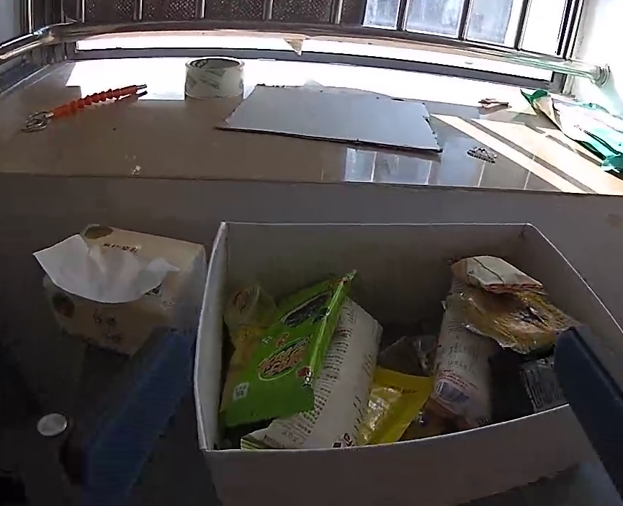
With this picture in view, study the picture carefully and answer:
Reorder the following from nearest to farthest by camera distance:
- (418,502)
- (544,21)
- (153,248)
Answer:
(418,502), (153,248), (544,21)

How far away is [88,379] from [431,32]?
801 millimetres

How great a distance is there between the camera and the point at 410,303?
1.389ft

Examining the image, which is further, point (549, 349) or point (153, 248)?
point (153, 248)

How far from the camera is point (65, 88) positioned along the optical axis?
0.653m

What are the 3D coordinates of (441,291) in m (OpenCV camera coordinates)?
(0.126, 0.039, 0.419)

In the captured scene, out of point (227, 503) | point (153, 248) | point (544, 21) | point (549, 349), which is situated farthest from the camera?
point (544, 21)

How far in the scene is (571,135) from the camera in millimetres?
636

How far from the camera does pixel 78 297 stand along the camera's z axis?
34.2cm

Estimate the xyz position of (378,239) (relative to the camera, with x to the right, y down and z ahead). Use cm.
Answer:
(5.7, -1.1, 37.7)

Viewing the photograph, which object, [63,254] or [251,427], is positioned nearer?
[251,427]

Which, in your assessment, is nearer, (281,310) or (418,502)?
(418,502)

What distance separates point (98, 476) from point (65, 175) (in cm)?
42.0

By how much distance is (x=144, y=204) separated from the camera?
1.412 feet

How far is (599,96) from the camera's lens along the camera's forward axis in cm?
80.2

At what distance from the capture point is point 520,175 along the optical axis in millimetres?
486

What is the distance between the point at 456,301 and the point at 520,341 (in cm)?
6.9

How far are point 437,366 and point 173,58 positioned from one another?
2.677 feet

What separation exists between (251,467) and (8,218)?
0.418 metres

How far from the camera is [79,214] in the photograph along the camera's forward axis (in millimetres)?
430

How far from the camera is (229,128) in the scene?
52.9cm

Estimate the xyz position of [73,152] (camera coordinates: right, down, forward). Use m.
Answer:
(-0.278, -0.105, 0.450)

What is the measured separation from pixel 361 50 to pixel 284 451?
2.796 feet
